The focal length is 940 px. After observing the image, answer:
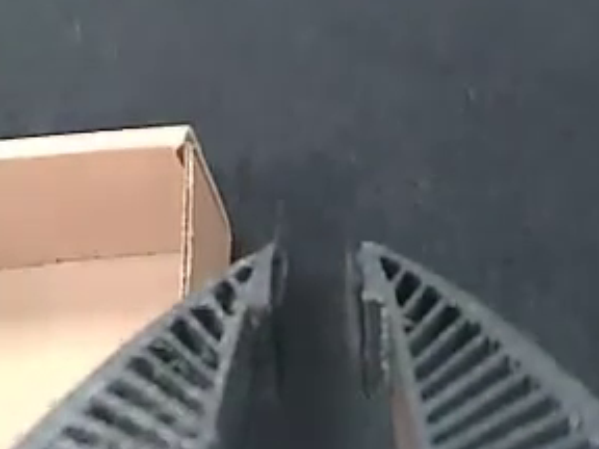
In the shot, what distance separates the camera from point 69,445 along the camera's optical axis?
0.102 m

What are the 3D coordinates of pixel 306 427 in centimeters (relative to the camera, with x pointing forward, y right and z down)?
(23.5, 0.2, 4.9)

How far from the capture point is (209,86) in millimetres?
304

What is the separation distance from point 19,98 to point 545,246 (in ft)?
0.573

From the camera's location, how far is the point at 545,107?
0.914ft

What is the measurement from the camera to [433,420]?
0.352ft

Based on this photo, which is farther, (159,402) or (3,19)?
(3,19)

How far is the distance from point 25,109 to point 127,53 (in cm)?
3.7

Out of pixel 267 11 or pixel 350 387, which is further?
pixel 267 11

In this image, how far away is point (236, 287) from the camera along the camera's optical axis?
5.18 inches

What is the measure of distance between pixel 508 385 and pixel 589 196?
165 mm

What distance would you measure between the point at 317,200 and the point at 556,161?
2.78 inches

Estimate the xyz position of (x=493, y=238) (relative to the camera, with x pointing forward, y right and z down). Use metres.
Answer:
(0.260, 0.054, 0.004)

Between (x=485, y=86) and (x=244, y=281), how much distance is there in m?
0.173

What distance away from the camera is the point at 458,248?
26.1 centimetres

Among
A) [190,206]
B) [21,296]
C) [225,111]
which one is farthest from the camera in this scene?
[225,111]

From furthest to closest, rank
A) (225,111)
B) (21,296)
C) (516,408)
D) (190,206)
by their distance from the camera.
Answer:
(225,111) > (21,296) > (190,206) > (516,408)

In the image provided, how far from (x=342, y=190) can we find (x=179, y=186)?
7.3 centimetres

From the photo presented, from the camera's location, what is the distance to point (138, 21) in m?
0.323

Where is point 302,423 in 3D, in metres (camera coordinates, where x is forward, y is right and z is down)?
(0.235, 0.001, 0.048)

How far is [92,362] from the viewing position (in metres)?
0.231

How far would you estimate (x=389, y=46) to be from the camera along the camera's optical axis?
301mm
